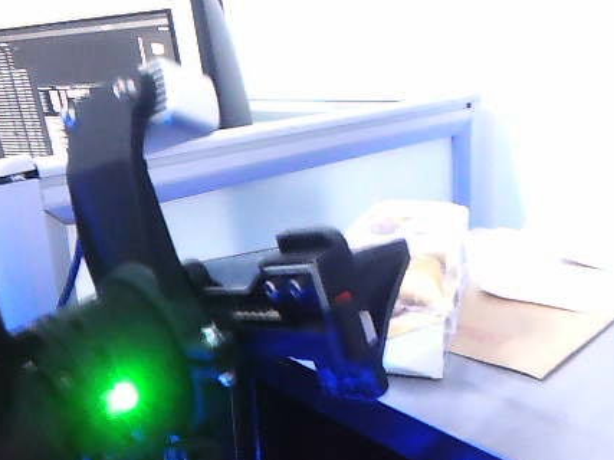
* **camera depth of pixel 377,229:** 36.7 cm
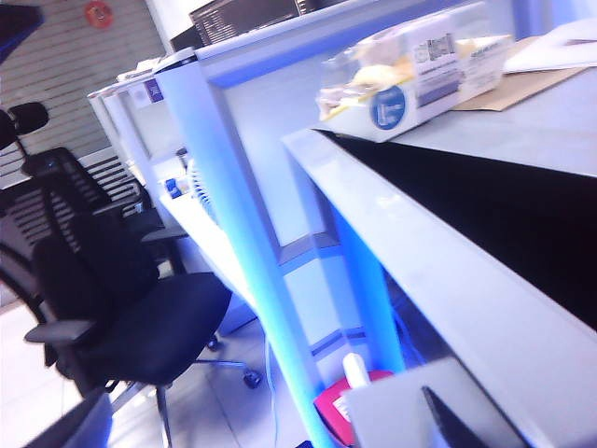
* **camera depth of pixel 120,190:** 253.6 cm
